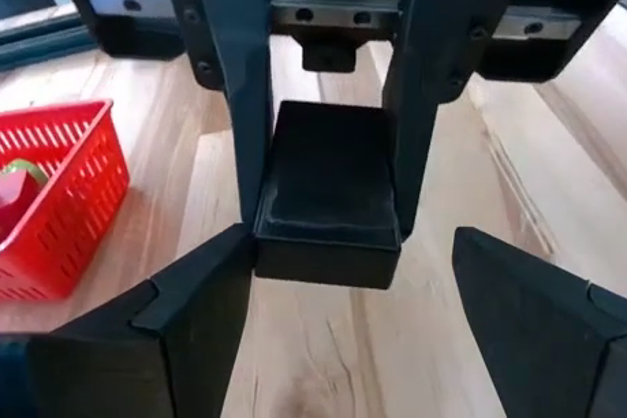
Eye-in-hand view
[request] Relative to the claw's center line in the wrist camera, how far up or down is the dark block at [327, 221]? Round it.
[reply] 0.01 meters up.
